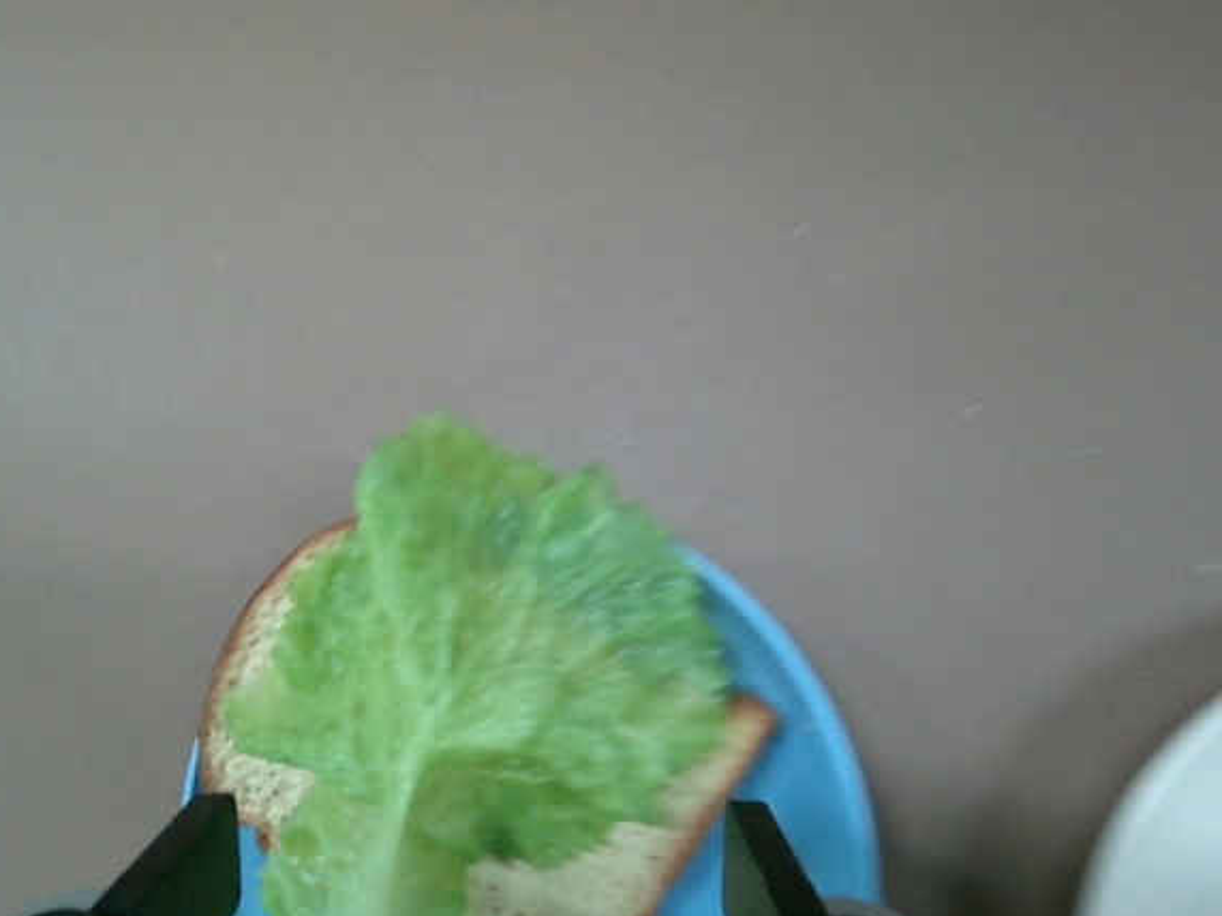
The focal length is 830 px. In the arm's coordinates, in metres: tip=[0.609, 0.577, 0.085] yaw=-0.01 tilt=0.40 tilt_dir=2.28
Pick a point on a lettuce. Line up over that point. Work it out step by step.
Lettuce: pixel (471, 688)
Going straight down, the gripper lands at: (537, 791)
Gap right in the image ~ -0.012 m
Gap up in the image ~ 0.025 m
Image right, in the arm's axes = (cos(yaw), sin(yaw)) = (cos(-0.01), sin(-0.01)) = (1.000, -0.010)
Image up, in the arm's axes = (-sin(yaw), cos(yaw)) = (0.010, 1.000)
Move = gap right * image right + gap up * image up = -0.012 * (1.000, -0.010) + 0.025 * (0.010, 1.000) = (-0.012, 0.025) m
Target = tip + move = (0.609, 0.577) + (-0.012, 0.025) = (0.597, 0.602) m
Distance to move = sqrt((-0.012)**2 + 0.025**2) = 0.028 m
Lined up before the move (within 0.02 m)? 0.028 >= 0.02, so no
